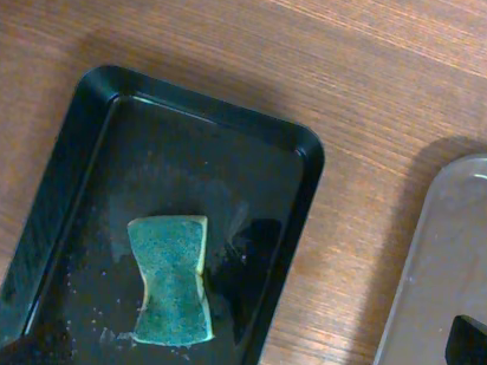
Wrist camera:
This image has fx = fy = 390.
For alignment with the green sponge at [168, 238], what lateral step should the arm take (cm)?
Left: 6.7 cm.

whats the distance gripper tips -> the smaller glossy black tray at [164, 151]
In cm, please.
24.5 cm.

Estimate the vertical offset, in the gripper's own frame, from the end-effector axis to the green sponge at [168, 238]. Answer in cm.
Down: 7.1 cm.

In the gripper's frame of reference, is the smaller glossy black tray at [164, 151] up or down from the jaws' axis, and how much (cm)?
Down: 2.7 cm.

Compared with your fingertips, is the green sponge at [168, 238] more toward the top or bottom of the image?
Top.

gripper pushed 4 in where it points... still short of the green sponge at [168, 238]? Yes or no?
Yes.

